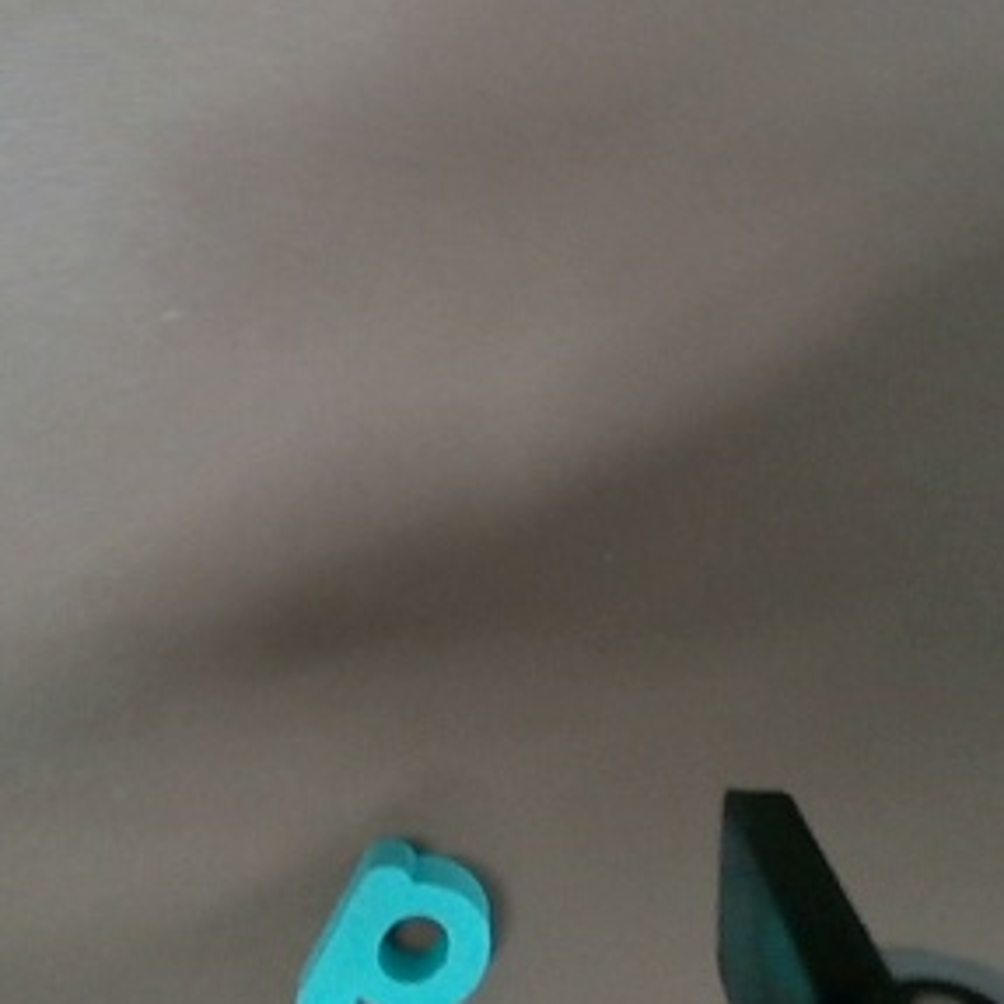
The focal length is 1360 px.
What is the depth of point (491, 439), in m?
0.206
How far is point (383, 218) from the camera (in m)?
0.200
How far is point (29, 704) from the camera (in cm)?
21.1
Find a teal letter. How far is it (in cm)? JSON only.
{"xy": [414, 984], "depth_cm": 21.1}
